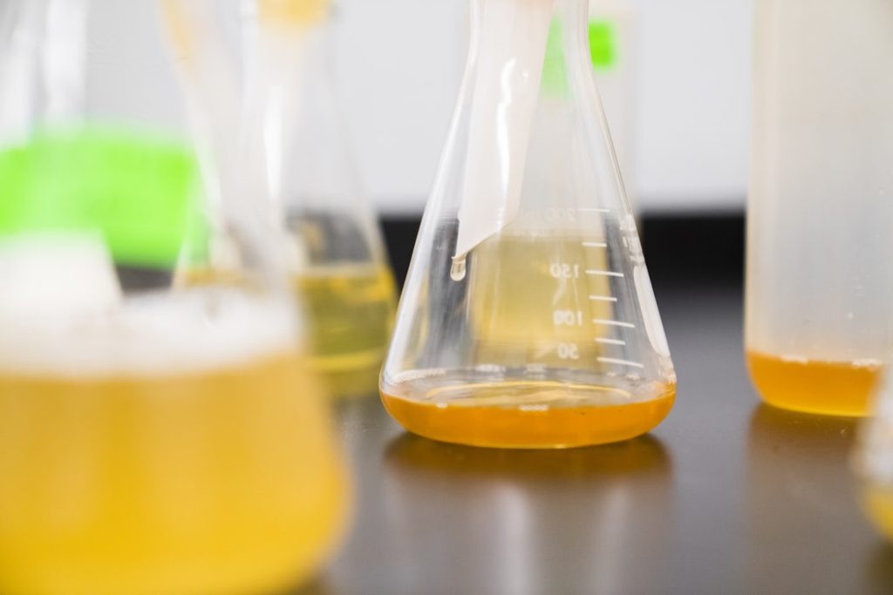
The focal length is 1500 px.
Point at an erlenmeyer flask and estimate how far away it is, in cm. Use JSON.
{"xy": [334, 235], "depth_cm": 57.0}
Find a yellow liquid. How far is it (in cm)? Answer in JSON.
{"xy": [526, 414], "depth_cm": 41.6}
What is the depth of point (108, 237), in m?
0.321
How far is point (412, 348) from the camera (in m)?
0.444
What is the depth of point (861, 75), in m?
0.458
